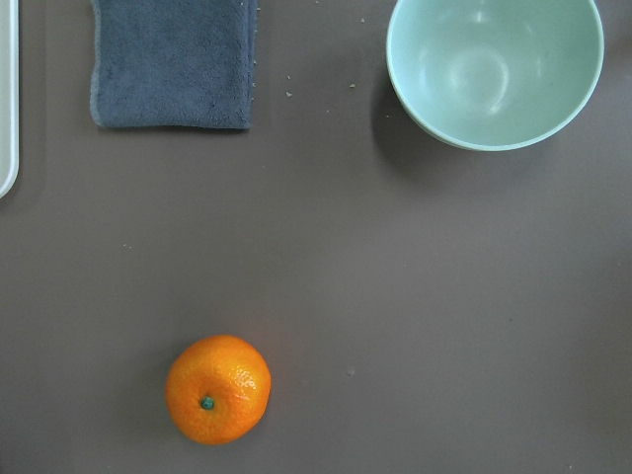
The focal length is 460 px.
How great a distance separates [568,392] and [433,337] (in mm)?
105

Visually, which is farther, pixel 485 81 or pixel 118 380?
pixel 118 380

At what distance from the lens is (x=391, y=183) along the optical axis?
348mm

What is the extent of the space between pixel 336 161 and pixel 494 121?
118 millimetres

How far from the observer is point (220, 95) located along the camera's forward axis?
1.147 ft

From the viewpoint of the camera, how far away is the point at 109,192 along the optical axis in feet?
1.201

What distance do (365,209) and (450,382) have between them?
144 millimetres

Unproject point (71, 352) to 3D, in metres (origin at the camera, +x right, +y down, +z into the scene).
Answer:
(-0.197, 0.093, 0.365)

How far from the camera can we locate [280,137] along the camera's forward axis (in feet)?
1.167

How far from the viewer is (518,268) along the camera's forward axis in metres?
0.339

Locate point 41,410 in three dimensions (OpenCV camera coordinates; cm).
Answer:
(-22.1, 14.0, 36.5)

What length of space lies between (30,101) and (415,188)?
1.047 ft

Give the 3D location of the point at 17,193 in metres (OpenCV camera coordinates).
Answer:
(-0.245, -0.035, 0.372)

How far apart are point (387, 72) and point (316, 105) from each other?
6.0cm

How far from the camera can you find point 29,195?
0.371 m

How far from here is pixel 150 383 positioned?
1.179 ft

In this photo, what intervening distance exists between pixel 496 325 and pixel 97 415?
0.318 metres

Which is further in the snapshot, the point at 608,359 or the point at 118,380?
the point at 118,380

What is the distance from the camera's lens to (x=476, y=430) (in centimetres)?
33.9

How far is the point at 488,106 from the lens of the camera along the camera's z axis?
0.338m

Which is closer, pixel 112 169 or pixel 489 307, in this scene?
pixel 489 307
